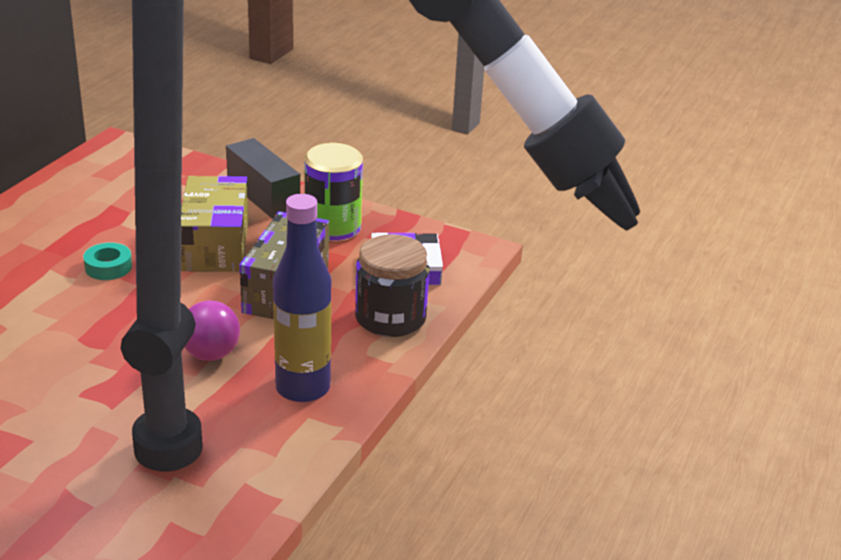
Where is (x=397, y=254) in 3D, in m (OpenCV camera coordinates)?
(-0.026, -0.029, 1.385)

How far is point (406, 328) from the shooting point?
1.404 metres

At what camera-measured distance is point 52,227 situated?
1.575 metres

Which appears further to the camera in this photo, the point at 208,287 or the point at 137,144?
the point at 208,287

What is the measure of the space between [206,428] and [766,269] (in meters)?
1.796

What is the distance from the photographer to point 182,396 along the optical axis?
3.894 ft

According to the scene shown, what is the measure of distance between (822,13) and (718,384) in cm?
219.1

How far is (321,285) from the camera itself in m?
1.238

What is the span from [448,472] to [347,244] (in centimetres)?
69.4

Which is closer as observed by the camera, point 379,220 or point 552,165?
point 552,165

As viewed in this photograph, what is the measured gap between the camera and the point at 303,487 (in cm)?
119.8

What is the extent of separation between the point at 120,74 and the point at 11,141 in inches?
70.05

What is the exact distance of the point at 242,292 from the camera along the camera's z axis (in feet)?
4.661

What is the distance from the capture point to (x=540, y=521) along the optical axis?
2.047 metres

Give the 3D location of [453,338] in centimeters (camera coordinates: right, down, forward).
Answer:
(3.9, 6.9, 143.7)

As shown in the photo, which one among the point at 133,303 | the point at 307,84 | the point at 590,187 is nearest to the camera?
the point at 590,187

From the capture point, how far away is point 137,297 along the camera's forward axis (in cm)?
111.8

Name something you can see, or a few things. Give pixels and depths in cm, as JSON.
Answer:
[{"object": "box", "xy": [214, 223], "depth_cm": 147.5}, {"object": "jar", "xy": [392, 285], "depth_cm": 136.6}]
